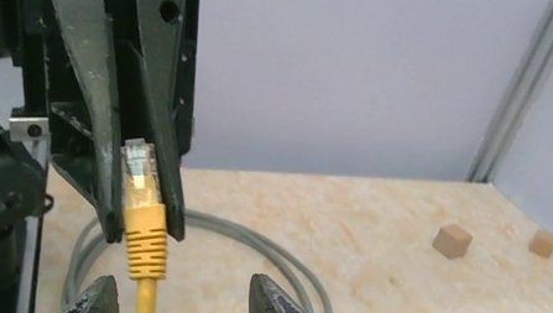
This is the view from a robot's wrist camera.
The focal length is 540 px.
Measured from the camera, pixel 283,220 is 69.2cm away.
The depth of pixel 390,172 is 94.9cm.
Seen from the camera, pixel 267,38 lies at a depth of 76.7cm.
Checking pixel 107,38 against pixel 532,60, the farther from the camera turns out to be pixel 532,60.
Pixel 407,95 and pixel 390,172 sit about 13.8cm from each other.
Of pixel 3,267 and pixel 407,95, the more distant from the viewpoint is pixel 407,95.
